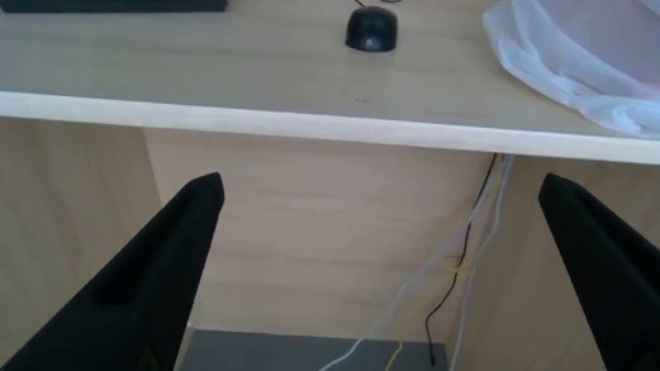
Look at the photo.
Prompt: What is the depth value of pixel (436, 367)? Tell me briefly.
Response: Roughly 106.8 centimeters from the viewpoint.

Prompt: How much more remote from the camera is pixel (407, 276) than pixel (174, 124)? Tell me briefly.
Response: 70.0 centimeters.

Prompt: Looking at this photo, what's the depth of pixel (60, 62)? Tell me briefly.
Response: About 34.5 centimeters from the camera.

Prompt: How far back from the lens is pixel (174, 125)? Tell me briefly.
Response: Maybe 29.3 centimeters.

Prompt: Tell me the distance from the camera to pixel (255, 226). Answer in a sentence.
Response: Pixel (255, 226) sits about 93.9 centimeters away.

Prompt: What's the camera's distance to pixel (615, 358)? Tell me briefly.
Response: Around 8.7 centimeters.

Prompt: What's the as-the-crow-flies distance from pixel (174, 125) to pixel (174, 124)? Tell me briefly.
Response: Approximately 0.1 centimeters.

